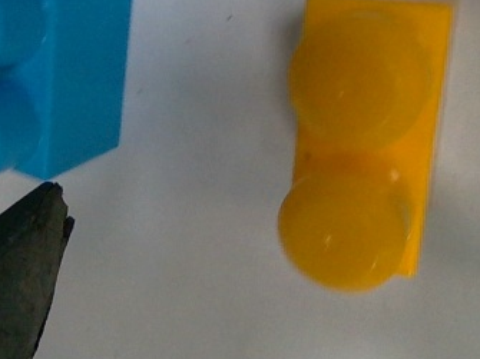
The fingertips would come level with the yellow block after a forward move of 1.6 centimeters.
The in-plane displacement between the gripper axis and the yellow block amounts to 1.3 centimeters right and 1.9 centimeters up.
